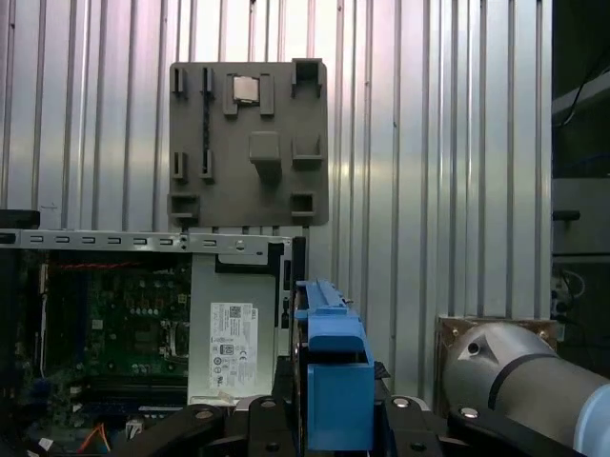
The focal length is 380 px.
[request] The point at (233, 376) and the point at (445, 367): which is further from the camera?
[reply] the point at (445, 367)
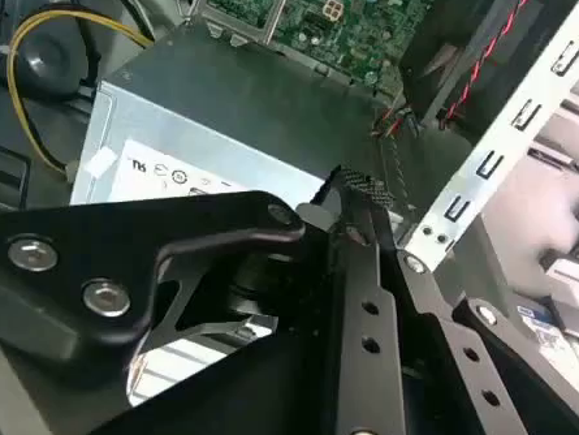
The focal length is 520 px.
[request] The point at (98, 113) and the point at (322, 228): which is further from the camera?
[reply] the point at (98, 113)
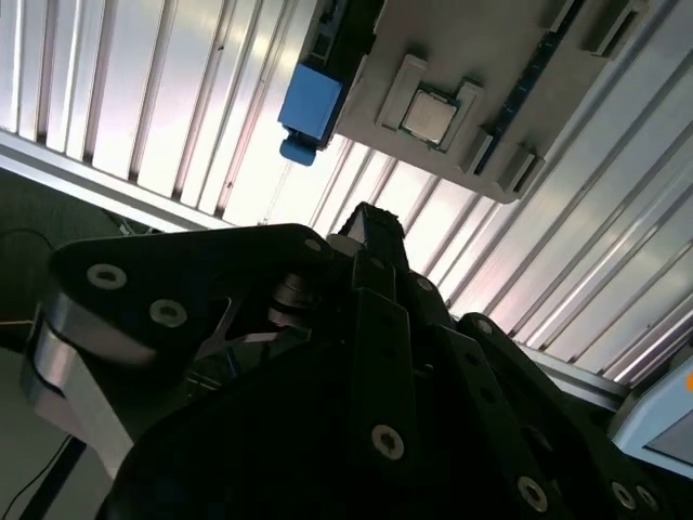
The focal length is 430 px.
[request] The point at (211, 297) and the point at (344, 73): which is further from the camera?
[reply] the point at (344, 73)
